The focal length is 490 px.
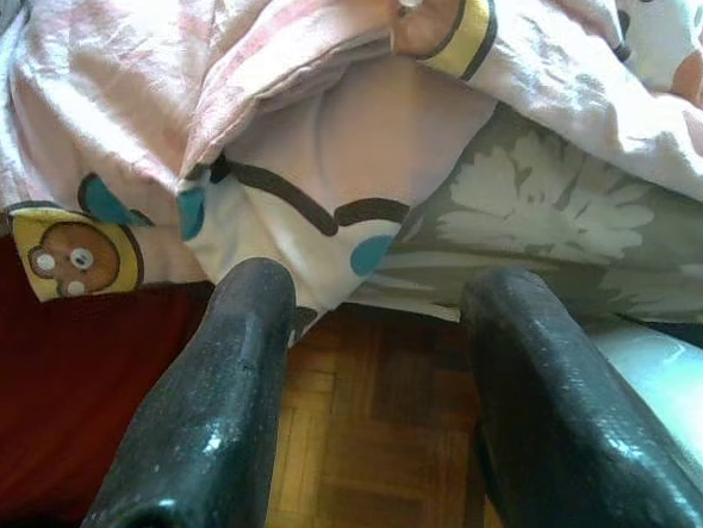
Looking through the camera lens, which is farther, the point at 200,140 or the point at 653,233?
the point at 653,233

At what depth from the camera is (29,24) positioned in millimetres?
238

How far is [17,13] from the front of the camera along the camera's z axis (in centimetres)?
23.9

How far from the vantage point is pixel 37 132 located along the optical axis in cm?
24.0

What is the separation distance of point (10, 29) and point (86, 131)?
72mm

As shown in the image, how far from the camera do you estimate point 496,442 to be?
0.269 ft

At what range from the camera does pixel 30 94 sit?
0.237m

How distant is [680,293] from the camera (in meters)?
0.321

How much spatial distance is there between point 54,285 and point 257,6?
7.79 inches

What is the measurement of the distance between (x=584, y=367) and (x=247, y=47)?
0.176 m

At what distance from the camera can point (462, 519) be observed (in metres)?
0.594

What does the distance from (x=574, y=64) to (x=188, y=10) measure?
0.168m

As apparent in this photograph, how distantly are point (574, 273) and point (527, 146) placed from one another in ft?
0.375

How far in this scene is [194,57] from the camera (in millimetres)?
207

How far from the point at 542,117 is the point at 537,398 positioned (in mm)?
146

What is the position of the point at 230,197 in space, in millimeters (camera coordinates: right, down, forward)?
(-55, -30, 215)

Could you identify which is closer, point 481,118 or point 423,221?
point 481,118

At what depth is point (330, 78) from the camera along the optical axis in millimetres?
195

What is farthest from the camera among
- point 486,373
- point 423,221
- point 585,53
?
point 423,221

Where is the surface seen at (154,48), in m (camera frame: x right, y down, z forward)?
(-0.092, -0.101, 0.222)

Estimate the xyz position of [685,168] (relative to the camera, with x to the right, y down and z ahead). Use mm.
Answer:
(139, -40, 203)

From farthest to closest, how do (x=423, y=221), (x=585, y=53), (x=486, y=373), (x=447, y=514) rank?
(x=447, y=514)
(x=423, y=221)
(x=585, y=53)
(x=486, y=373)

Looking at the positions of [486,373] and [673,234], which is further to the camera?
[673,234]
